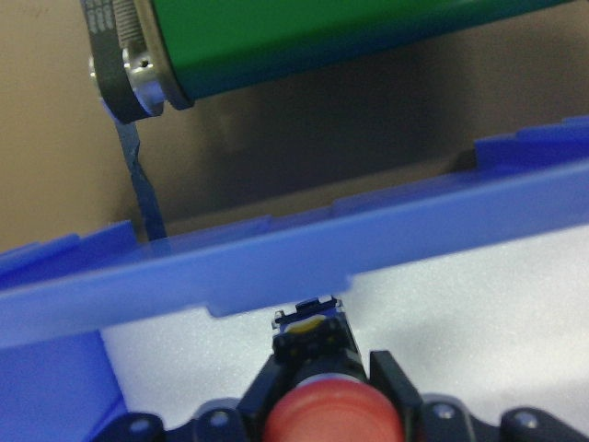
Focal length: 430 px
(1) In the actual world, the point at [59, 221] is how far from the point at [485, 62]?
Solution: I'd say 23.3 centimetres.
(2) If I'm looking through this camera, how far away is the point at [532, 382]?
Solution: 20.1 centimetres or so.
(3) In this picture, how far from the camera is the point at [114, 334]?
Solution: I'd estimate 20.6 centimetres.
(4) distance the point at [114, 334] and the point at [502, 106]
Solution: Close to 21.8 centimetres.
